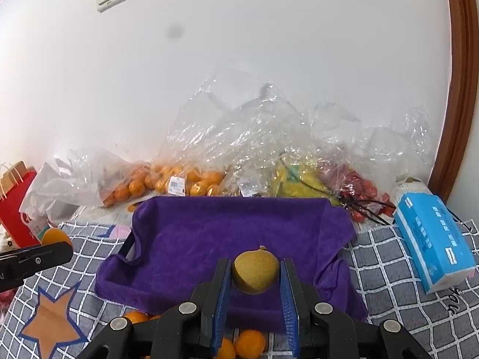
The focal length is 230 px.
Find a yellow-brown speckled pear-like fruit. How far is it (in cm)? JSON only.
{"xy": [256, 270], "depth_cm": 11.4}
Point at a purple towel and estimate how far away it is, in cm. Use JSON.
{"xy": [182, 236], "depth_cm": 37.4}
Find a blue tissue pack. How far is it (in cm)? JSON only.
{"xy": [441, 253], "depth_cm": 22.3}
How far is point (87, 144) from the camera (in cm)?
51.7
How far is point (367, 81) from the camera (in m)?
0.379
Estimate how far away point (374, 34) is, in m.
0.311
